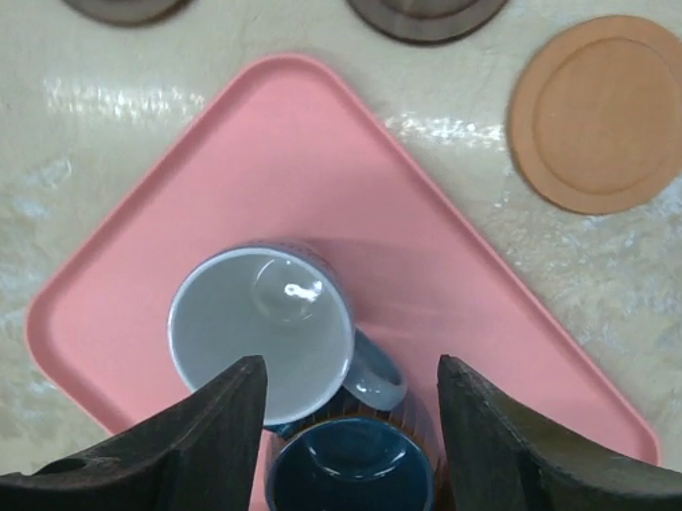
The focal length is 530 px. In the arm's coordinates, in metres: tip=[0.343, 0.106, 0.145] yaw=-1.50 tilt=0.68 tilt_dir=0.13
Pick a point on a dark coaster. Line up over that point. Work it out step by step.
Dark coaster: at (414, 6)
Where the gripper would land: (356, 328)
Offset right in the image: about 0.024 m
Offset up in the image: about 0.134 m
Image right, in the arm's axes = (cos(yaw), sin(yaw)) = (cos(-1.50), sin(-1.50)) = (0.071, -0.997)
Image up, in the arm's axes = (-sin(yaw), cos(yaw)) = (0.997, 0.071)
Move = offset right * image right + offset up * image up = 0.024 * (0.071, -0.997) + 0.134 * (0.997, 0.071) = (0.135, -0.014) m
New position = tip + move = (0.343, 0.106) + (0.135, -0.014) = (0.478, 0.092) m
Distance to move = sqrt(0.135^2 + (-0.014)^2) = 0.136 m
Lined up before moving (within 0.02 m)? 0.136 >= 0.02, so no
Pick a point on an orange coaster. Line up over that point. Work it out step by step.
Orange coaster: at (608, 102)
Where the gripper would land: (356, 328)
Offset right in the image: about 0.115 m
Offset up in the image: about 0.091 m
Image right, in the arm's axes = (cos(yaw), sin(yaw)) = (cos(-1.50), sin(-1.50)) = (0.071, -0.997)
Image up, in the arm's axes = (-sin(yaw), cos(yaw)) = (0.997, 0.071)
Move = offset right * image right + offset up * image up = 0.115 * (0.071, -0.997) + 0.091 * (0.997, 0.071) = (0.099, -0.108) m
New position = tip + move = (0.343, 0.106) + (0.099, -0.108) = (0.442, -0.002) m
Distance to move = sqrt(0.099^2 + (-0.108)^2) = 0.147 m
Lined up before moving (within 0.02 m)? 0.147 >= 0.02, so no
